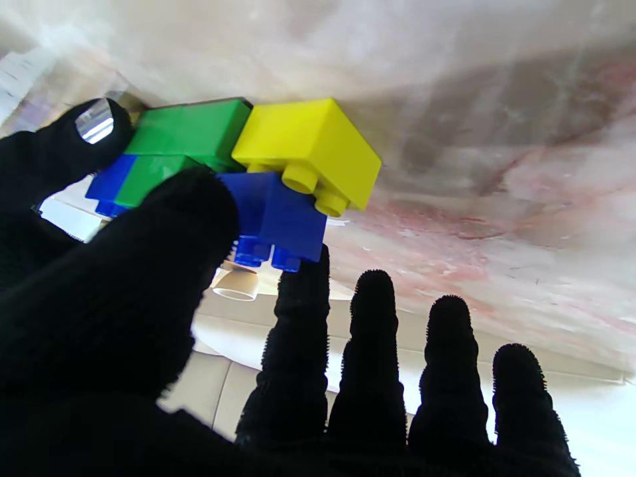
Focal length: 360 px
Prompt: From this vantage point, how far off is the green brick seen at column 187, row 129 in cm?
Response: approximately 12.9 cm

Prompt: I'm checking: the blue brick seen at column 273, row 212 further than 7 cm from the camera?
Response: yes

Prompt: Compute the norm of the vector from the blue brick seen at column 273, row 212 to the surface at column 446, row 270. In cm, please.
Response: approximately 16.3 cm

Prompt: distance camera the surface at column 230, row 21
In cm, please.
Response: approximately 9.0 cm

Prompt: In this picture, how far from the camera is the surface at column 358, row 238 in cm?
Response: approximately 23.0 cm

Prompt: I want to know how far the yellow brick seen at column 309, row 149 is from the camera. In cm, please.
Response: approximately 9.8 cm

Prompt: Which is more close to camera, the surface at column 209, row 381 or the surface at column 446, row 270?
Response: the surface at column 446, row 270

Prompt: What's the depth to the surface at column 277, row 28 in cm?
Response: approximately 8.6 cm

